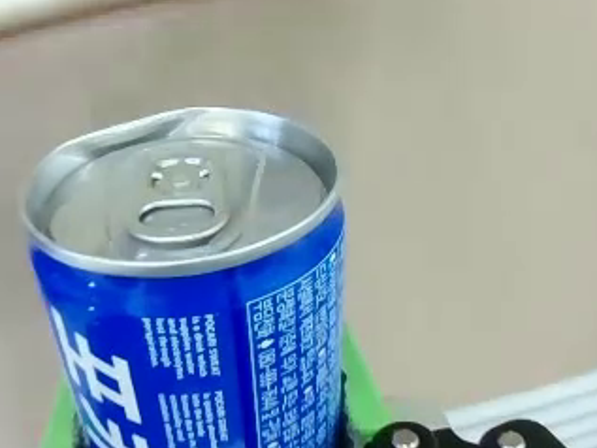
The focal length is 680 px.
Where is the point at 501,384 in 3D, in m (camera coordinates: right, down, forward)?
(0.168, 0.132, 0.535)

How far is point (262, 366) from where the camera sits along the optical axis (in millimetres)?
100

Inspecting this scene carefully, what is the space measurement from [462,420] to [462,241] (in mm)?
312

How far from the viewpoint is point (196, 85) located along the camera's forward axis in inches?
16.73

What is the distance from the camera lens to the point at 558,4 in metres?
0.43

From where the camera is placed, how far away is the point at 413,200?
46.9cm

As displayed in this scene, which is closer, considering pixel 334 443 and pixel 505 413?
pixel 334 443

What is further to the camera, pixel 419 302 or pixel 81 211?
pixel 419 302

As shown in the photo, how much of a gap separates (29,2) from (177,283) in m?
0.36

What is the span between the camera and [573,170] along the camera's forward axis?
1.558 feet

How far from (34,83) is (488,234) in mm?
333

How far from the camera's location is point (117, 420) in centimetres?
10.2

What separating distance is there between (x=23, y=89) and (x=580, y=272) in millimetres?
431

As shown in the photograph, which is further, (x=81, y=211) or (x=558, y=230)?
(x=558, y=230)

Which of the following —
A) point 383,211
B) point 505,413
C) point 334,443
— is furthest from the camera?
point 505,413

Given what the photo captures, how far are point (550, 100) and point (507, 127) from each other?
0.04 m

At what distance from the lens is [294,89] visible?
43.2 centimetres

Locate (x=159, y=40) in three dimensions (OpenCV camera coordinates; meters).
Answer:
(-0.087, -0.115, 0.411)

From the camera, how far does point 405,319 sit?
1.648ft

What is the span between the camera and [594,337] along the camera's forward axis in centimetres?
53.1

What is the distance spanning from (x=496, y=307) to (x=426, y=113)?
164mm

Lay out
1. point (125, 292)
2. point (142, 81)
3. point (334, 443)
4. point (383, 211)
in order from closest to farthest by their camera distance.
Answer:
point (125, 292) → point (334, 443) → point (142, 81) → point (383, 211)

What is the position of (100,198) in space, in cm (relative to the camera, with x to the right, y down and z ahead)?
(-3.0, -0.4, 10.2)
